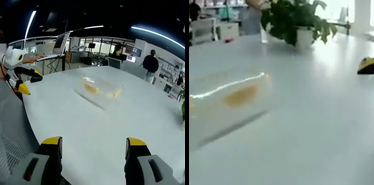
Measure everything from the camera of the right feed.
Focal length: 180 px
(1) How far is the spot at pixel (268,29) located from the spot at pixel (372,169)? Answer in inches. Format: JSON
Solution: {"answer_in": 32.0}
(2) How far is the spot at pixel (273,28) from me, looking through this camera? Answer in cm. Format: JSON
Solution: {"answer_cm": 88.1}
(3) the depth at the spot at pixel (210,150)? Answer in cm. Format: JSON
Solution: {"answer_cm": 25.8}
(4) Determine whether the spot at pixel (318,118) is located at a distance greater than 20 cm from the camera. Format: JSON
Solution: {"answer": true}
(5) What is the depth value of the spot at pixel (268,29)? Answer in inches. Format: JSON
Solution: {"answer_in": 35.4}
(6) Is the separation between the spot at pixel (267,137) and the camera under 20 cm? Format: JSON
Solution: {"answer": false}
